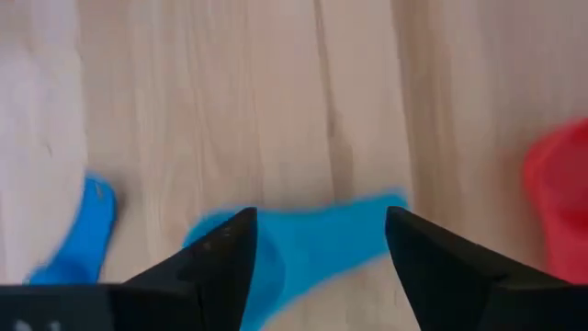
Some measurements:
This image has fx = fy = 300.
<question>need to line up on the light blue cup at (312, 244), how much each way</question>
<answer>left by 0.001 m, down by 0.045 m</answer>
<question>How far is the light blue cup at (312, 244) from where the picture was taken?</question>
<answer>about 0.173 m</answer>
